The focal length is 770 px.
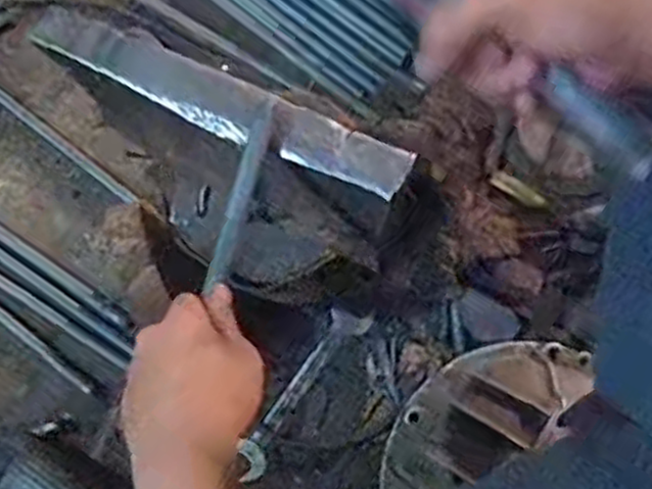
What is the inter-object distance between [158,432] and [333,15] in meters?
0.66

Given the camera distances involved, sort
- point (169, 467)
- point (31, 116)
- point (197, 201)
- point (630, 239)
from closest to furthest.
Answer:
point (169, 467) < point (630, 239) < point (197, 201) < point (31, 116)

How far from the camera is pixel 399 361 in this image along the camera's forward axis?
2.875 feet

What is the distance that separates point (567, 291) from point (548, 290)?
2.2 cm

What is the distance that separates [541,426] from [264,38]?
556 mm

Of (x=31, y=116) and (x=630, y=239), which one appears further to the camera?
(x=31, y=116)

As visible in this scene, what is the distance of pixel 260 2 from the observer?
3.152 ft

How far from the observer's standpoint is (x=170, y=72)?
1.895ft

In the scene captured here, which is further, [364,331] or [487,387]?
[364,331]

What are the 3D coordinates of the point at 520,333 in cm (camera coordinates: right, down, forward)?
(22.0, 10.1, 87.5)

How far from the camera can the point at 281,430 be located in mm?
850

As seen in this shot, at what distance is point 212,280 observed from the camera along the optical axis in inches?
20.20

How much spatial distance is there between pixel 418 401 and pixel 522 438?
0.487ft

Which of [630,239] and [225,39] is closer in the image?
[630,239]

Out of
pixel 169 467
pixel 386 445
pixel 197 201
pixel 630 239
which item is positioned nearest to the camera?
pixel 169 467

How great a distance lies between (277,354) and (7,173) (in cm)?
38.5

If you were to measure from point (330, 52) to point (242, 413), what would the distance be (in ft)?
1.99

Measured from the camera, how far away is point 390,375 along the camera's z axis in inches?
34.29

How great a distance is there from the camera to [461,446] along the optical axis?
0.75 metres

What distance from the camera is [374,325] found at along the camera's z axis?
0.88 m

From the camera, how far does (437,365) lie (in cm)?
85.2

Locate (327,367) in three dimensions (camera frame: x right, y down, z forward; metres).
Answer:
(0.002, 0.139, 0.874)

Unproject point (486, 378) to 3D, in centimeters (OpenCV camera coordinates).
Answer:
(16.3, 13.6, 78.2)
